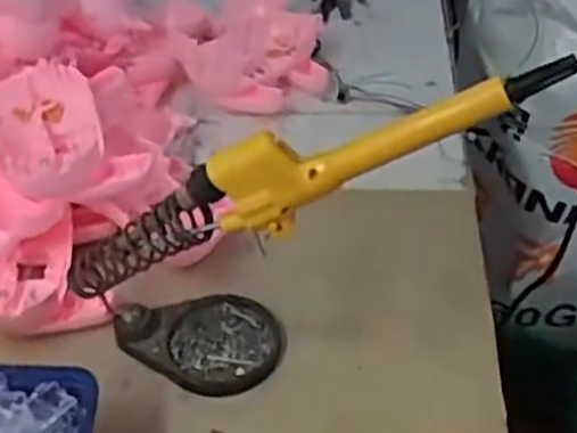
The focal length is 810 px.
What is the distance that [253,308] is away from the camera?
48.8 cm

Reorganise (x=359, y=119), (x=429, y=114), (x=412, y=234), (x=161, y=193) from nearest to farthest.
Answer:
(x=429, y=114) → (x=412, y=234) → (x=161, y=193) → (x=359, y=119)

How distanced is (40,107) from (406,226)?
0.247 meters

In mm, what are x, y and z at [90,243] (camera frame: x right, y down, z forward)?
(-129, 17, 532)

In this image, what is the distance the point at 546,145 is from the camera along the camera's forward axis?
77.5cm

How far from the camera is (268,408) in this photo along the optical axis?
442 millimetres

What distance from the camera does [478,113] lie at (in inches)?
14.18

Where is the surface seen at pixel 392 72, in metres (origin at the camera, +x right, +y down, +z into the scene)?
(0.086, -0.120, 0.673)

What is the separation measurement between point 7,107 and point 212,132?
0.155 metres

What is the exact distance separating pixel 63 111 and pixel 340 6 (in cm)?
33.3

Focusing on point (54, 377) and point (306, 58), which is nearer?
point (54, 377)

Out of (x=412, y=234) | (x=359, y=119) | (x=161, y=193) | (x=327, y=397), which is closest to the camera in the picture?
(x=327, y=397)

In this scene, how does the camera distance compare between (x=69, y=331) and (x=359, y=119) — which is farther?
(x=359, y=119)

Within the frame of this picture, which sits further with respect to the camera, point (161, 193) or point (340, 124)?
point (340, 124)

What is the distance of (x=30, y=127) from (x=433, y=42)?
1.210 ft

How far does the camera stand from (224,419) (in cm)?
43.5

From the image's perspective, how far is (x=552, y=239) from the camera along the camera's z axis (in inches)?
32.56

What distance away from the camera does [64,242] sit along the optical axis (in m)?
0.508

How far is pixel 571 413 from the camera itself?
35.14 inches

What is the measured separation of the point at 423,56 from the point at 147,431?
1.362 ft

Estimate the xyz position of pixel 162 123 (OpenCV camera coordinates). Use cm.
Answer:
(-9.8, -7.2, 62.9)

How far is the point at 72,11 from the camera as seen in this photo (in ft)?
2.096

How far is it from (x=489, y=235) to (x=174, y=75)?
15.25 inches
